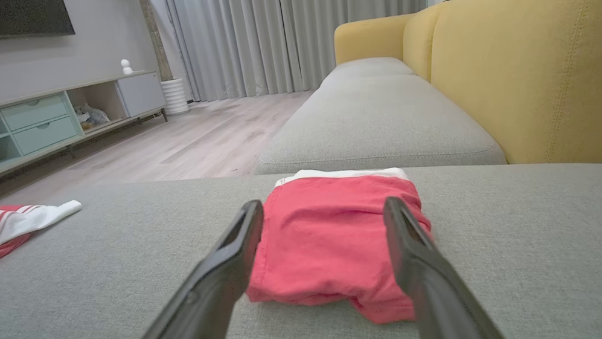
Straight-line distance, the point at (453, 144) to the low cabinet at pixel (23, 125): 2.4 metres.
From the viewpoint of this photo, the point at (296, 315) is 0.2 metres away.
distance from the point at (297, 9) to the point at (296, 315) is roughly 3.8 metres
